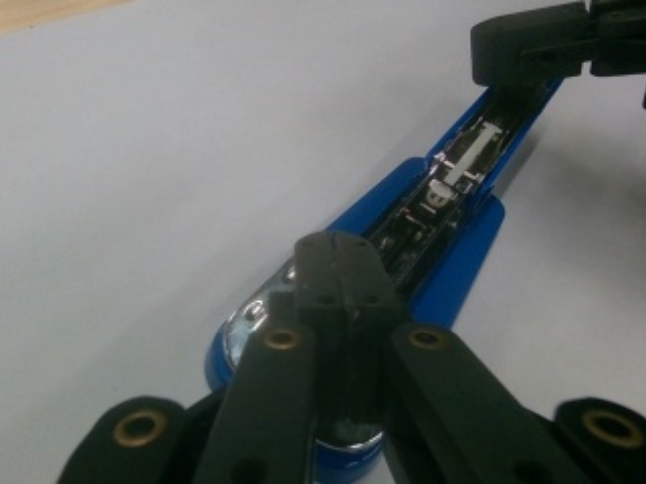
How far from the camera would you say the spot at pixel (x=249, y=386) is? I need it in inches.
Approximately 2.4in.
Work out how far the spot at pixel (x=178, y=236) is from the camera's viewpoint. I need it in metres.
Approximately 0.158m.
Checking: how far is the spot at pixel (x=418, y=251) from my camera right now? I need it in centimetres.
Approximately 13.6cm.
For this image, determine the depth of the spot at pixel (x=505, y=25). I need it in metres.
Approximately 0.176m.
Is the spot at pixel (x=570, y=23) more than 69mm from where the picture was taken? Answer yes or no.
Yes.
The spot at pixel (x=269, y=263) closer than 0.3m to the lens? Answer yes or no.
Yes.
